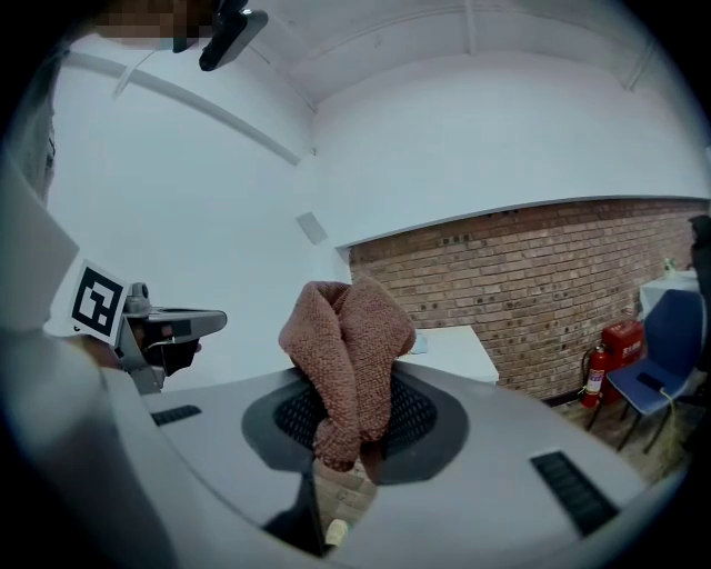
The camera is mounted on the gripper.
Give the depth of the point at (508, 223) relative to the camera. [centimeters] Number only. 86.6
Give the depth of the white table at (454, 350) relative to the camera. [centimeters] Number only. 67.6
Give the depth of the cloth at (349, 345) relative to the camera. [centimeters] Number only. 8.8
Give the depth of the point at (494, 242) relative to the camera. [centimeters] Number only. 91.2
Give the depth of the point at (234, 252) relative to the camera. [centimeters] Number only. 73.9
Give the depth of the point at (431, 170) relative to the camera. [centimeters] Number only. 94.7
